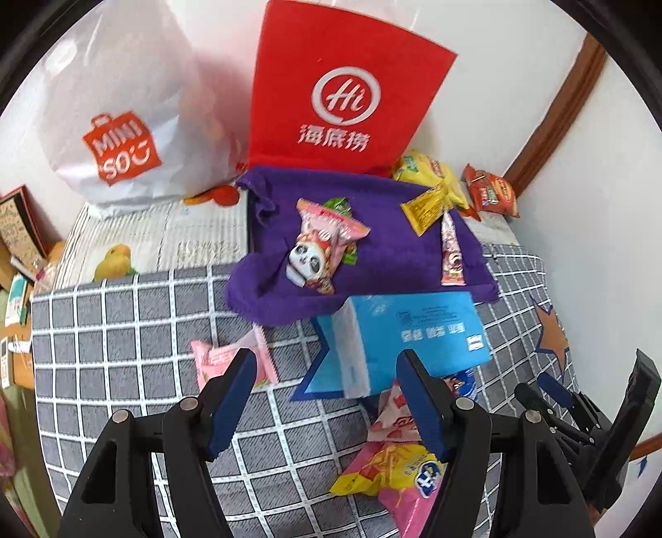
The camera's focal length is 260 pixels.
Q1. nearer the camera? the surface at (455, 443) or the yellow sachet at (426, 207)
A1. surface at (455, 443)

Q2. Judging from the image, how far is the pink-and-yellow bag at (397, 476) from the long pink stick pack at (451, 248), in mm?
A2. 306

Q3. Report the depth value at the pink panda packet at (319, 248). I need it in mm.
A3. 242

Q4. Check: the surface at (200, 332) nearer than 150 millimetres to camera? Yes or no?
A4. No.

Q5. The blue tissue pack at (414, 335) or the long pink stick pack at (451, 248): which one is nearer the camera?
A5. blue tissue pack

